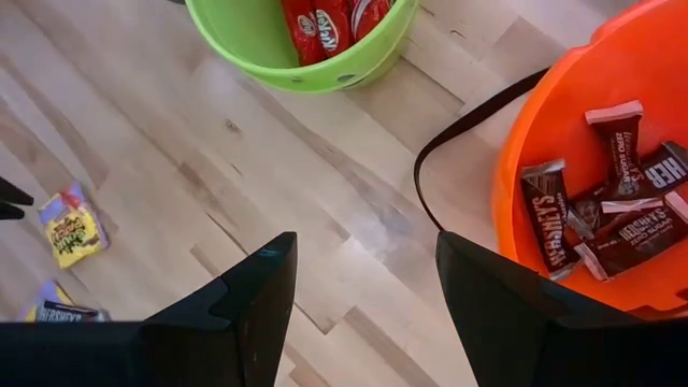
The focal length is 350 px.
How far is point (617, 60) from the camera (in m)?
0.193
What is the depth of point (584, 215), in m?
0.252
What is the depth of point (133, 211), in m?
0.372
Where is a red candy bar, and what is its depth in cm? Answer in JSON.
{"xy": [312, 47], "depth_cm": 28.6}
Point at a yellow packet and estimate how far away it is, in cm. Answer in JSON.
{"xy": [75, 232], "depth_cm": 39.1}
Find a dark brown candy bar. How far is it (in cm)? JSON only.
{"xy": [629, 195], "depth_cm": 23.1}
